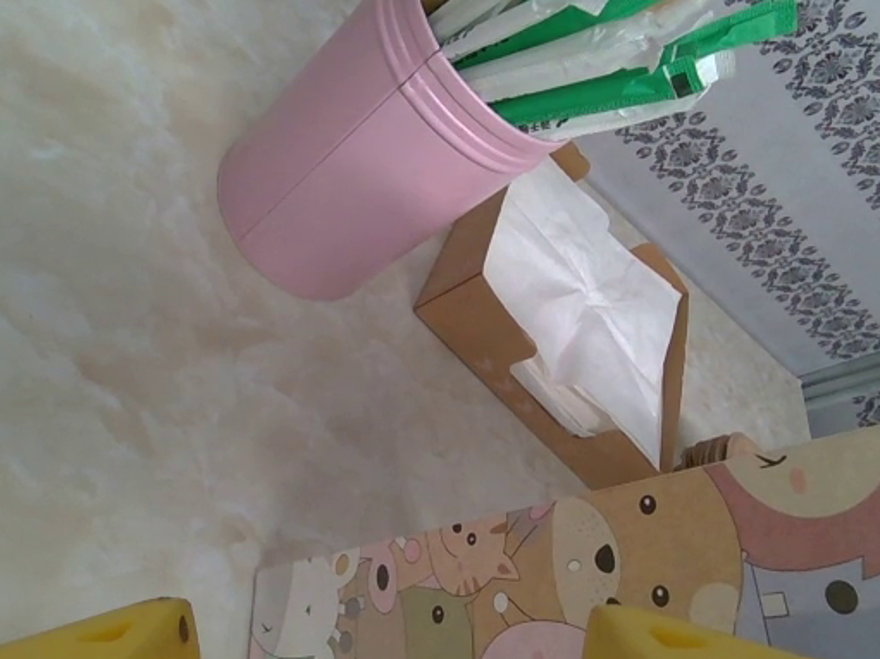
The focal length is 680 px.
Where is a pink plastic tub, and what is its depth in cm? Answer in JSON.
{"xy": [376, 148], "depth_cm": 28.3}
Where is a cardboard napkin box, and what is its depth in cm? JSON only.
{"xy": [457, 305], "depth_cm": 41.3}
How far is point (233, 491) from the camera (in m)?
0.312
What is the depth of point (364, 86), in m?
0.272
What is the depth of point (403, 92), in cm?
26.1
